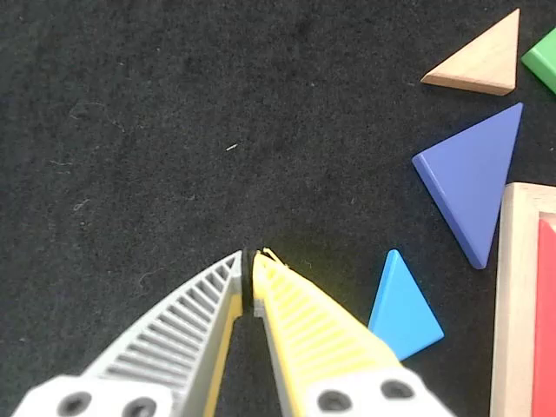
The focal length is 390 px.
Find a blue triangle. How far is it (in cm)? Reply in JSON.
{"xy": [401, 307], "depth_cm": 13.8}
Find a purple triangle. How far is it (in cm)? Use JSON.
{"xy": [473, 177], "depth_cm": 14.7}
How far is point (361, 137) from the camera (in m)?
0.158
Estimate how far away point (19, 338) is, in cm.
14.4
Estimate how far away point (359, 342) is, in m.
0.089
